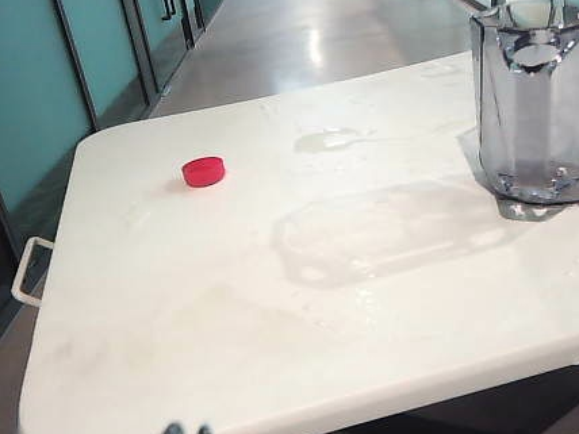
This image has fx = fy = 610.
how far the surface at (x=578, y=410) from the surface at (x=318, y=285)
0.27 metres

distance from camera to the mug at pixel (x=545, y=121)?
0.32 metres

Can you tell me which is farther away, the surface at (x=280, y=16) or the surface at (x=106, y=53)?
the surface at (x=280, y=16)

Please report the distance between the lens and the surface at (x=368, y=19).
4.54 metres

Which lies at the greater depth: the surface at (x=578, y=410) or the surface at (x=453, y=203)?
the surface at (x=578, y=410)

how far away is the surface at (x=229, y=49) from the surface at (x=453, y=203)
4.28 metres

